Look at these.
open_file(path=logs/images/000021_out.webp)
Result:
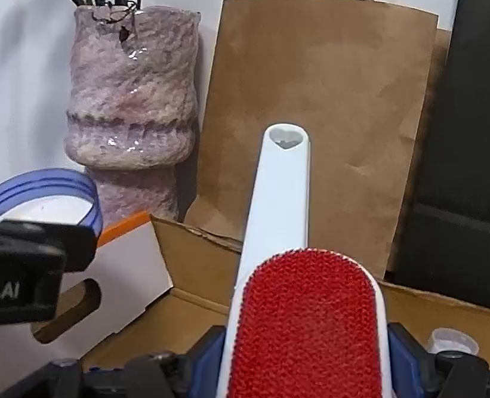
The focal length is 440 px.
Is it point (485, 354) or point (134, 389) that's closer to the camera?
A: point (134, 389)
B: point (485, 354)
A: point (134, 389)
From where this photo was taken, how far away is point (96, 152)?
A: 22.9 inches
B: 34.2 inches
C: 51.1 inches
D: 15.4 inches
D: 15.4 inches
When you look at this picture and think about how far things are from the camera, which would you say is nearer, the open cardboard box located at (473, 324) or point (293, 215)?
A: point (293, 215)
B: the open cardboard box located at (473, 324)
A: point (293, 215)
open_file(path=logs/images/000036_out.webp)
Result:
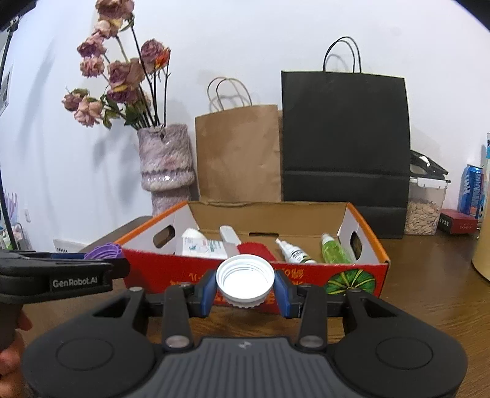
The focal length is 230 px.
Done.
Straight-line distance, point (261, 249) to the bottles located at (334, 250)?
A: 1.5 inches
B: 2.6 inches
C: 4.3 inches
C: 4.3 inches
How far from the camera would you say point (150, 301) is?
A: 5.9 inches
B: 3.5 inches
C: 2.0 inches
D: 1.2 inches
B: 3.5 inches
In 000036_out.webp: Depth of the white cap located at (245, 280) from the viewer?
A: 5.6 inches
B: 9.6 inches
A: 5.6 inches
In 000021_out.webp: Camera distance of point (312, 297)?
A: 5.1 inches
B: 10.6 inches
A: 5.1 inches
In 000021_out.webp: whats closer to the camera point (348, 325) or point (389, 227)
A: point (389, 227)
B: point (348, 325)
B: point (348, 325)
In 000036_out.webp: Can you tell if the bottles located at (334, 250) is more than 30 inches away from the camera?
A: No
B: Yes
A: No
